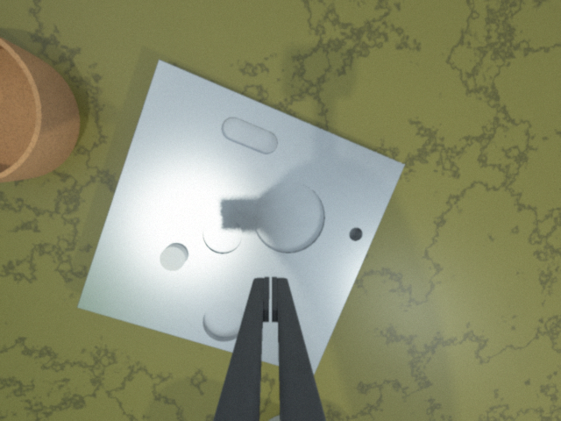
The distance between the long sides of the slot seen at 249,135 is 16mm.
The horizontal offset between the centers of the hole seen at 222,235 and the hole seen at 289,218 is 51mm.
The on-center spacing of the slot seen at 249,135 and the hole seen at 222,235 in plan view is 74mm.
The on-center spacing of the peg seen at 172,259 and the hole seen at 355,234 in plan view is 136mm.
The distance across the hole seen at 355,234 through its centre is 11mm.
